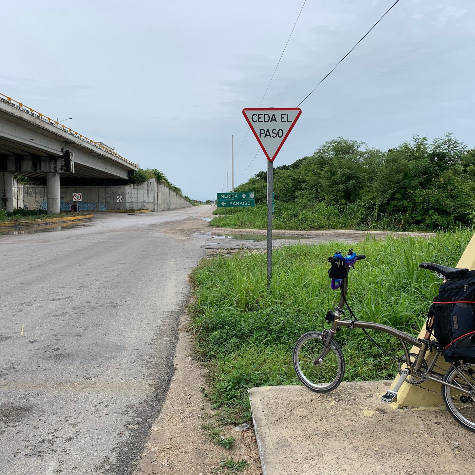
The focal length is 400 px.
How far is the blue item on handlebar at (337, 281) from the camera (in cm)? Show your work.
Edge pixels: (354, 252), (331, 289)
Physical span ≈ 35.2 cm
Span in pixels = √((354 − 331)² + (289 − 252)²) = 44 px
Depth = focal length × physical span ÷ span in pixels = 400 × 35.2 ÷ 44 = 320.0 cm
